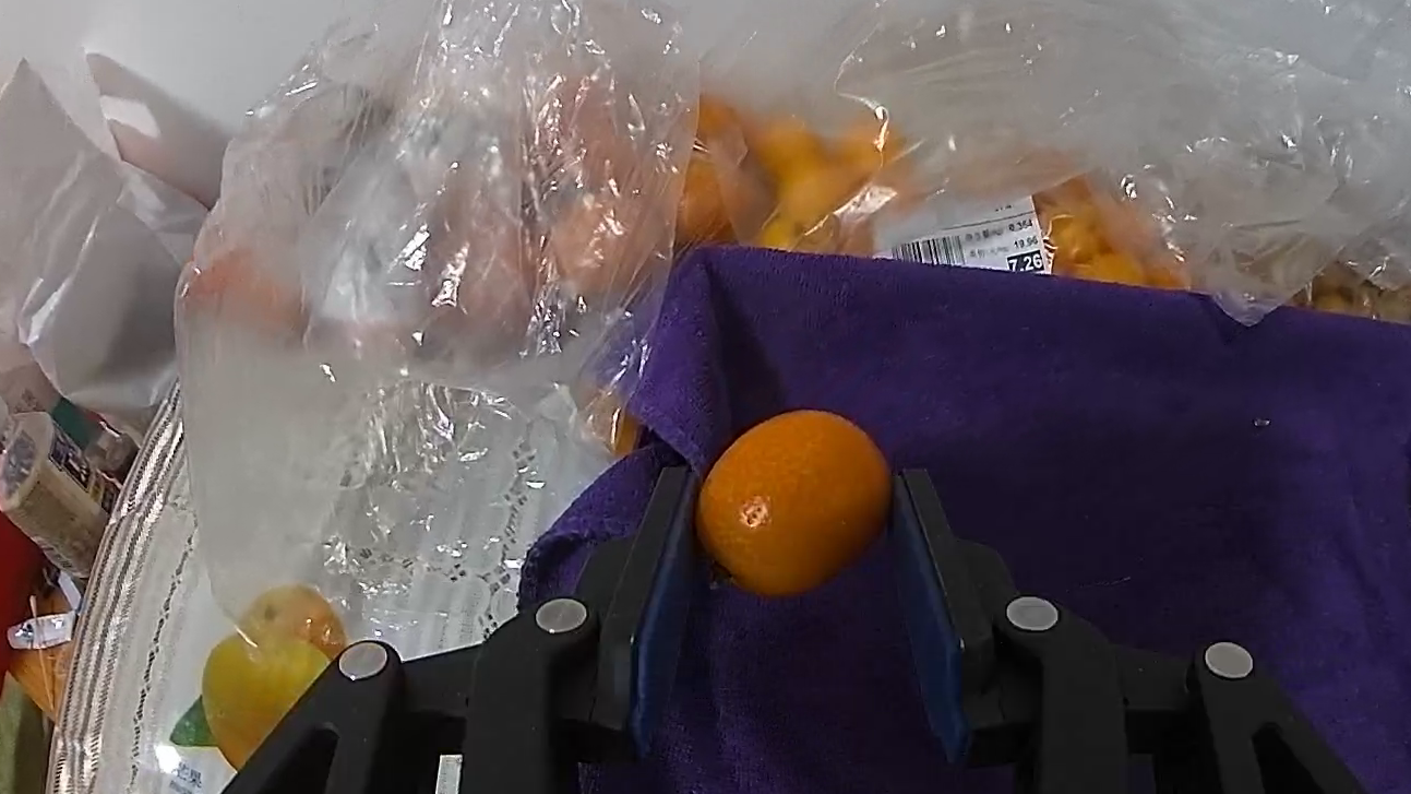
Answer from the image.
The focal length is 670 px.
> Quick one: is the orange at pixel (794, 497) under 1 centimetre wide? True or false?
false
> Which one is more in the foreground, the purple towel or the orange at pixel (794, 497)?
the orange
